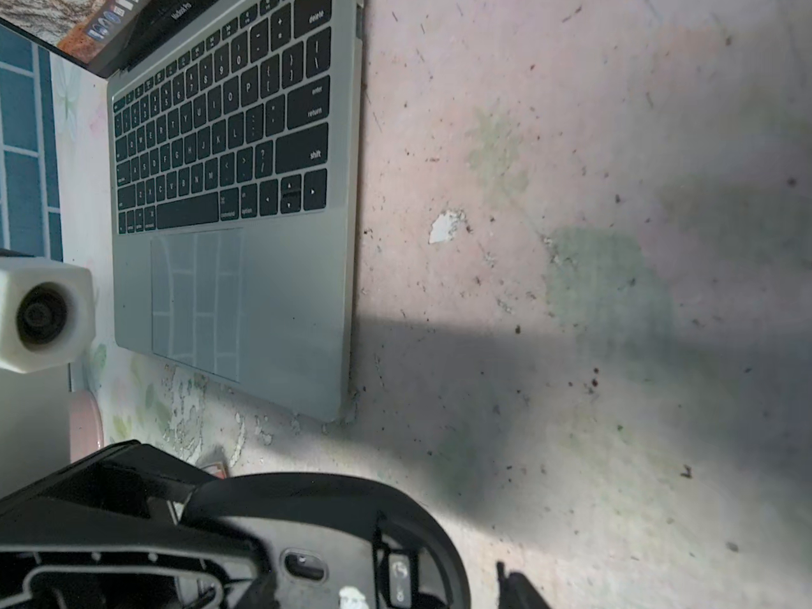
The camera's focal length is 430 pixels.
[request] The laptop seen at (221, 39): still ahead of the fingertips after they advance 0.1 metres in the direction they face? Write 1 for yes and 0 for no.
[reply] 1
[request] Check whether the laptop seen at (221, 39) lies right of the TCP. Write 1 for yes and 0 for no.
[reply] 0
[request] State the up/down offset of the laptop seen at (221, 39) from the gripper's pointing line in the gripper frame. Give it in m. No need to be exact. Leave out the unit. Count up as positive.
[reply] 0.13
